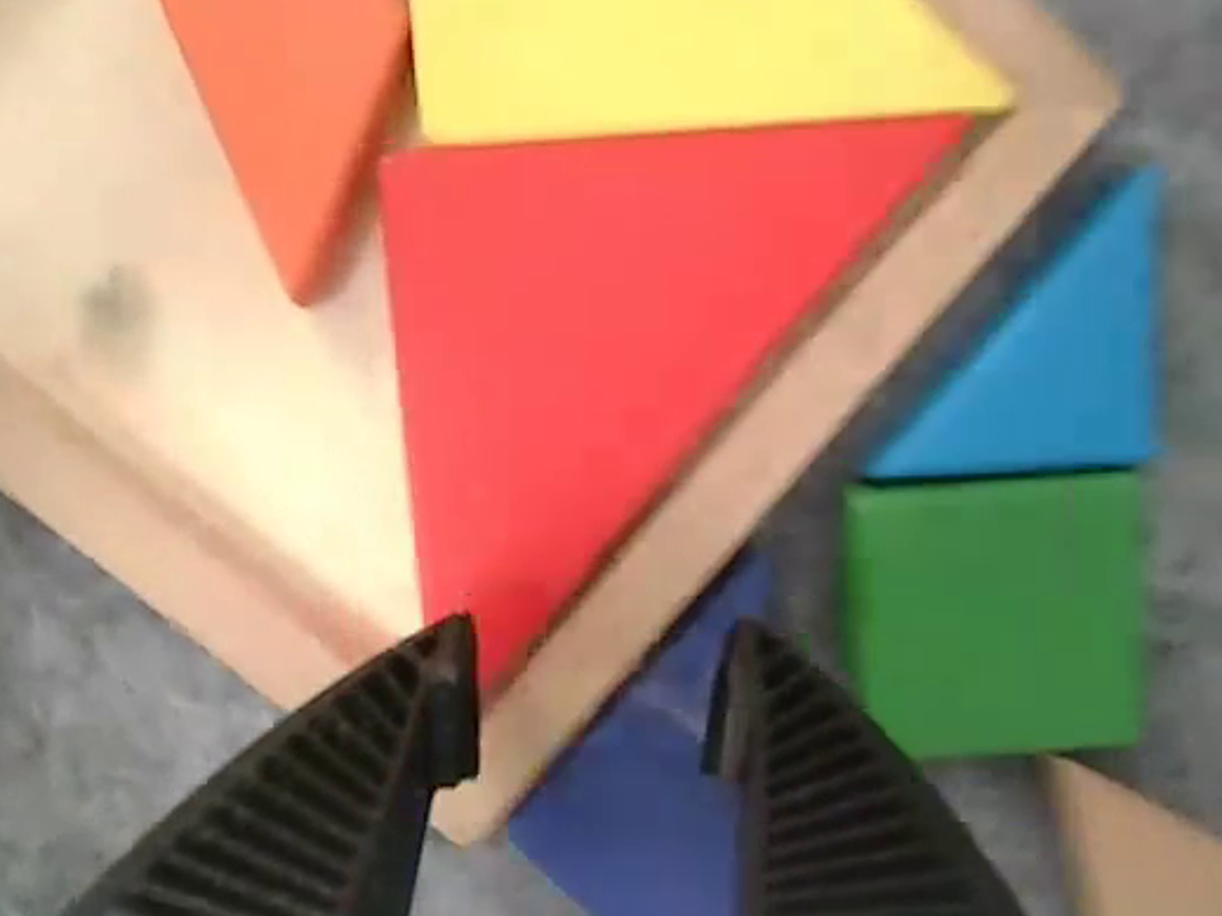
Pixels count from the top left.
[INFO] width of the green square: 3.6 centimetres
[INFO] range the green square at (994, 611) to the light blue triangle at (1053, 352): 3.3 centimetres
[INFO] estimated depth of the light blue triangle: 13.1 centimetres
